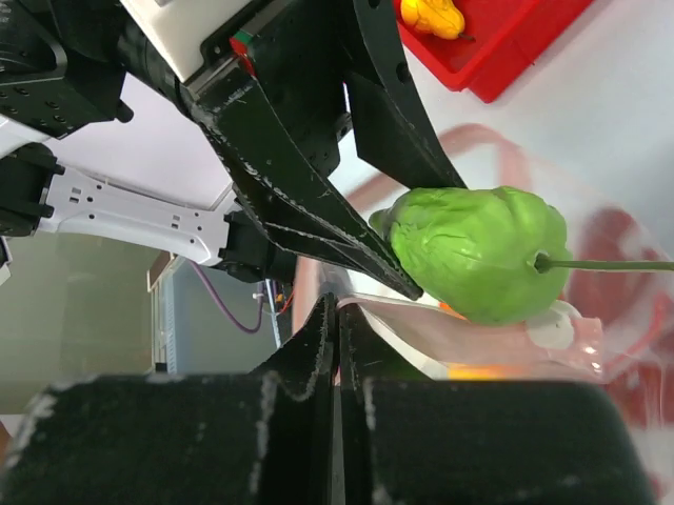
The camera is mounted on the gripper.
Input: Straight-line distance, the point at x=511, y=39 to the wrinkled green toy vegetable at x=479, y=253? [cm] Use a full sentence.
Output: The straight-line distance between the point at x=511, y=39 and the wrinkled green toy vegetable at x=479, y=253 is 35.0 cm.
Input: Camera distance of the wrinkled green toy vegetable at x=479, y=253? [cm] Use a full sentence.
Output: From where the picture was taken, the wrinkled green toy vegetable at x=479, y=253 is about 14.3 cm away.
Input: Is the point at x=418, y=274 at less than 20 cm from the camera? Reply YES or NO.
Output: YES
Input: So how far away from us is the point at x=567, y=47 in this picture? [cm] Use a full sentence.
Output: Looking through the camera, the point at x=567, y=47 is about 41.7 cm away.
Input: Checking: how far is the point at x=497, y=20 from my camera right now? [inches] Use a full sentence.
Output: In camera coordinates, the point at x=497, y=20 has a depth of 19.1 in.
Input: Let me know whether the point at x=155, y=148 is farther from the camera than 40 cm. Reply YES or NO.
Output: YES
